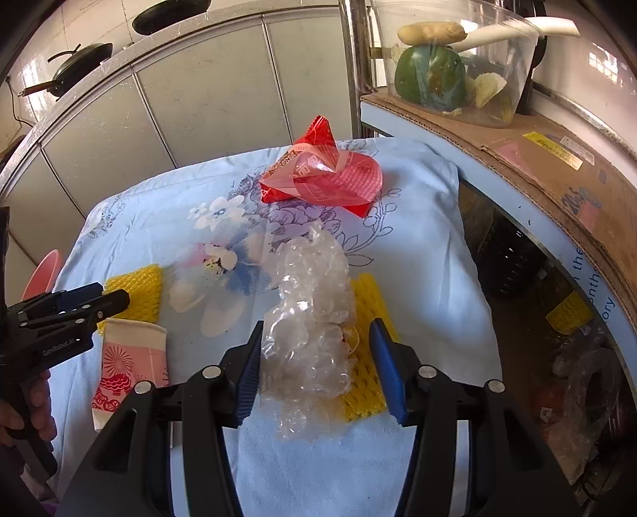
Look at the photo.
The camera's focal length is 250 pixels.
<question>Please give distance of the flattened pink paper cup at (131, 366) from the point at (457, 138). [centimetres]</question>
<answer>About 33.2cm.</answer>
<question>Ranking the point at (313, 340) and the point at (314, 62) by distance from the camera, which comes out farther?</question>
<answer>The point at (314, 62).</answer>
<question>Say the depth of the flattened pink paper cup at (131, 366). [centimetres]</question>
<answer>About 11.1cm.</answer>
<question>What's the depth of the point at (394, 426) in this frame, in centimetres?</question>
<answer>About 9.8cm.</answer>
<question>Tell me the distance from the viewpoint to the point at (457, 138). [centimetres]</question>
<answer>About 19.5cm.</answer>
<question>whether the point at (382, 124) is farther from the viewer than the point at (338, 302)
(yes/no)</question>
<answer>Yes.</answer>
